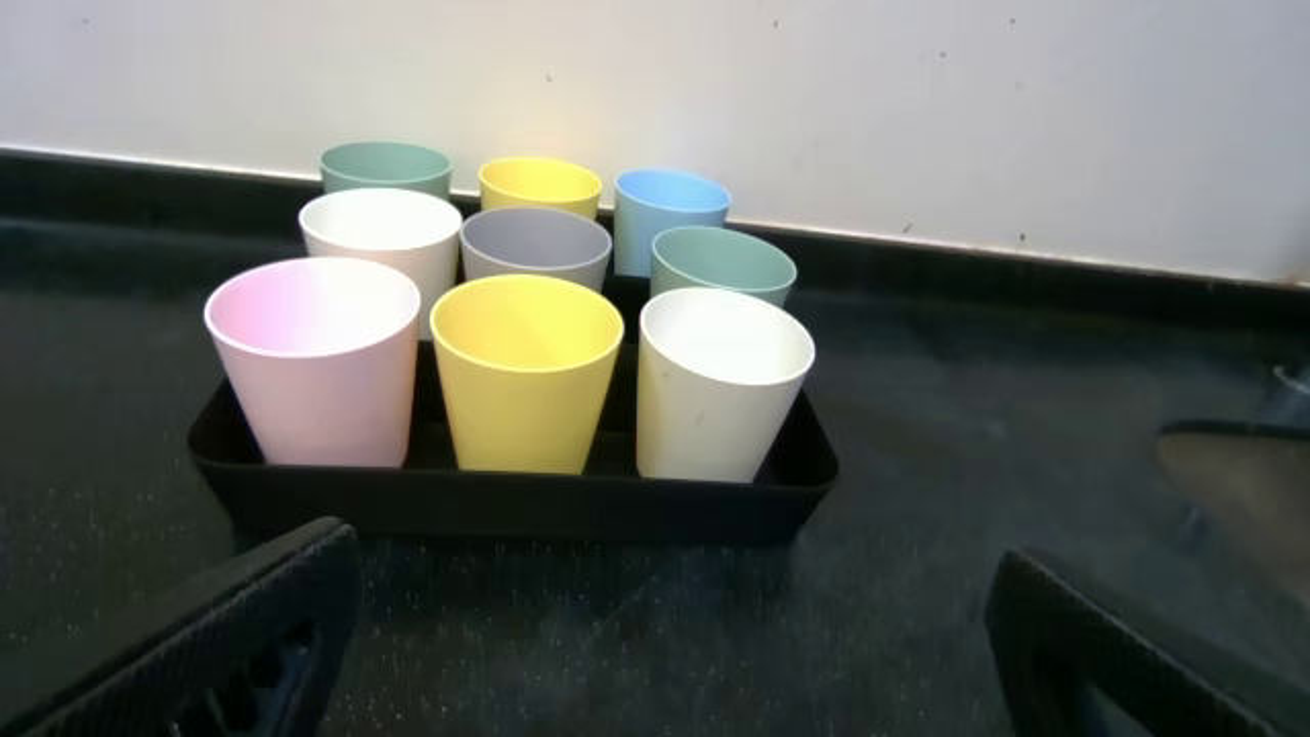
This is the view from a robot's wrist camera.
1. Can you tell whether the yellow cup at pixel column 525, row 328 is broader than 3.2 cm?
Yes
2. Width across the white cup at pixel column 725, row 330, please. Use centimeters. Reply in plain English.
The width across the white cup at pixel column 725, row 330 works out to 6.7 cm.
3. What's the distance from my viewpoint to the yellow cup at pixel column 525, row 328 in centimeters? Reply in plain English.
Looking through the camera, the yellow cup at pixel column 525, row 328 is about 30.7 cm away.
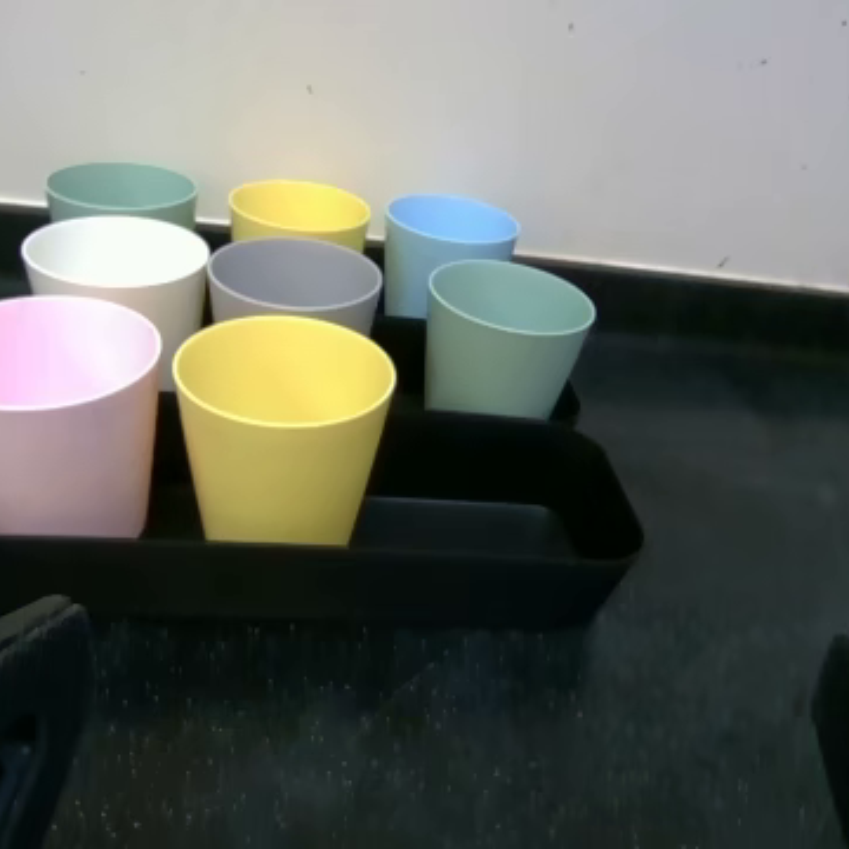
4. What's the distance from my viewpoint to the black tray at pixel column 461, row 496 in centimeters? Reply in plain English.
Looking through the camera, the black tray at pixel column 461, row 496 is about 36.5 cm away.
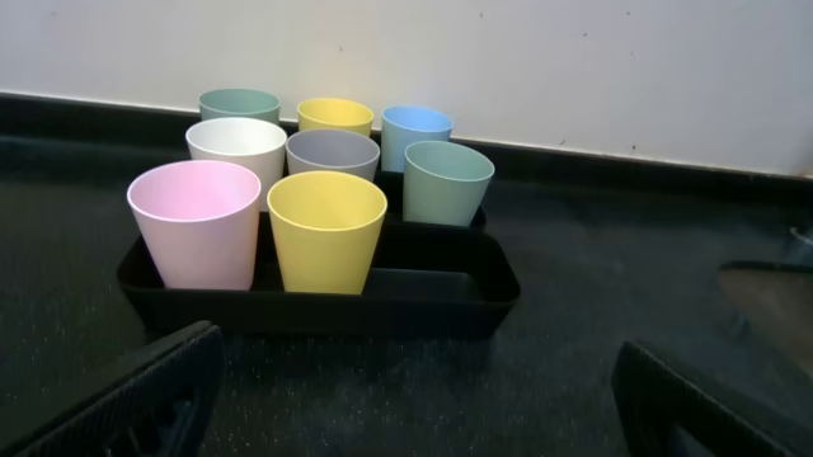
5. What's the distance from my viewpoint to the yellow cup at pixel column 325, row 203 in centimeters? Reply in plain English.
Looking through the camera, the yellow cup at pixel column 325, row 203 is about 30.9 cm away.
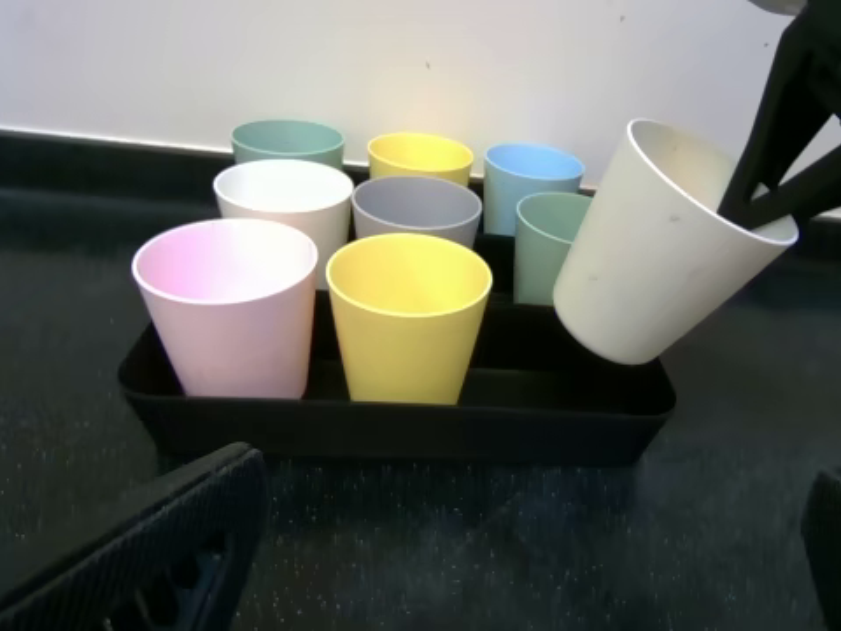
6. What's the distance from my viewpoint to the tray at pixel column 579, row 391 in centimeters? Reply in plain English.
Looking through the camera, the tray at pixel column 579, row 391 is about 35.7 cm away.
